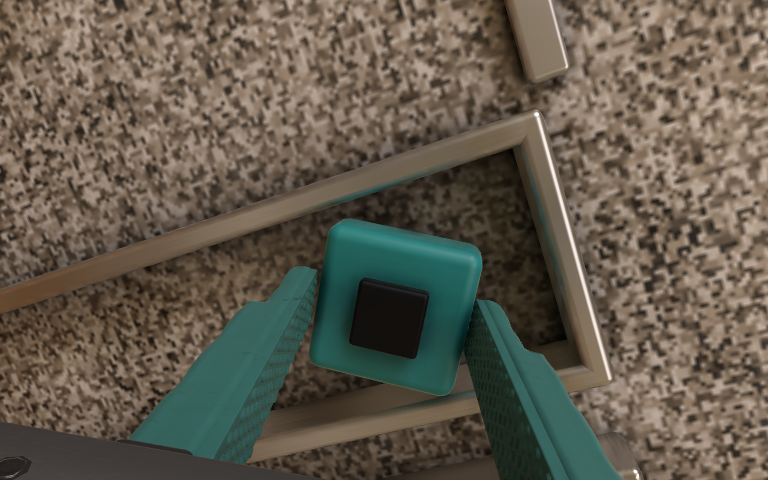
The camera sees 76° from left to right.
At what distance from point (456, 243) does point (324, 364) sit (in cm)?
7.5

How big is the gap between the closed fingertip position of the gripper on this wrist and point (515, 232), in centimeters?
7.1

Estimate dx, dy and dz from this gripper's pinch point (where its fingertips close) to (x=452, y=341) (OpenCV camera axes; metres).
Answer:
(0.024, 0.011, -0.009)

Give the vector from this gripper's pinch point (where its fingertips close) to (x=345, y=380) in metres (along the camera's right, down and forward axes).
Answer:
(-0.023, 0.044, 0.050)

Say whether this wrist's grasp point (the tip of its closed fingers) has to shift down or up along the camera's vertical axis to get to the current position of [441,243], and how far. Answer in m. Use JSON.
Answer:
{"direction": "up", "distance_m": 0.028}

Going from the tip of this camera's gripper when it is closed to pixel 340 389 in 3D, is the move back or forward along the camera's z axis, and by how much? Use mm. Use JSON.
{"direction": "forward", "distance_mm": 52}

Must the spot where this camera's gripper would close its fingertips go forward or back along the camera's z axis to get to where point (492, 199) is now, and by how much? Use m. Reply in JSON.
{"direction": "forward", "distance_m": 0.022}

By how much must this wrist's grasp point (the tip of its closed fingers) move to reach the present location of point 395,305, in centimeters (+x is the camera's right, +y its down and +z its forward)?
(0.1, -0.4, -1.6)

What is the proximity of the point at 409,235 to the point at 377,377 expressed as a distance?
0.200 feet

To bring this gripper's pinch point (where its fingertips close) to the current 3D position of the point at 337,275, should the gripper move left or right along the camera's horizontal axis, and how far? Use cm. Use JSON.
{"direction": "left", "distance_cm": 2.2}

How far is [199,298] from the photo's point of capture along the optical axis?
260mm

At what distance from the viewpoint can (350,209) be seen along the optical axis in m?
0.239

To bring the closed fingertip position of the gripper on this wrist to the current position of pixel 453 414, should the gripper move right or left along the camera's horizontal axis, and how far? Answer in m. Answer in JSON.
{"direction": "right", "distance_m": 0.028}

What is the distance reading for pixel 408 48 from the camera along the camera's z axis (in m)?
0.220

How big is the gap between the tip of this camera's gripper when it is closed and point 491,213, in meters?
0.067

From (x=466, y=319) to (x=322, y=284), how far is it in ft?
0.197

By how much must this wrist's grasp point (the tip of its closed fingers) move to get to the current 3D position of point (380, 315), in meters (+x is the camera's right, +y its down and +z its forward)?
(-0.005, 0.000, -0.015)

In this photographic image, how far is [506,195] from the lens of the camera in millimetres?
226

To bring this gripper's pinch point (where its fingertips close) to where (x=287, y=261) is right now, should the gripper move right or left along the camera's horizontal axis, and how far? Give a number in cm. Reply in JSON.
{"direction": "left", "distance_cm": 5.2}

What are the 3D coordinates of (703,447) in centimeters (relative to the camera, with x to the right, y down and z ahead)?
(15.3, 9.9, 23.5)
